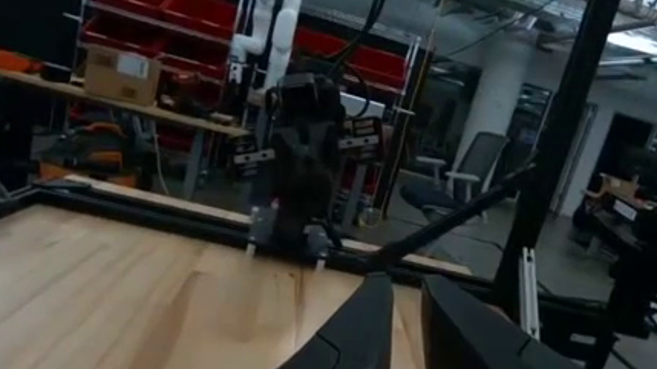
the spot at pixel (190, 238)-to-spot at pixel (625, 104) depth gap (cm) = 442.3
farther item, the spot at pixel (251, 227) vs the spot at pixel (487, 16) = spot at pixel (487, 16)
3D distance between the spot at pixel (207, 32) and the spot at pixel (279, 192) (cm) = 360.3
d(the spot at pixel (487, 16), the spot at pixel (190, 238)) (cm) = 509.6
the spot at pixel (279, 192) camera distance (cm) = 76.4
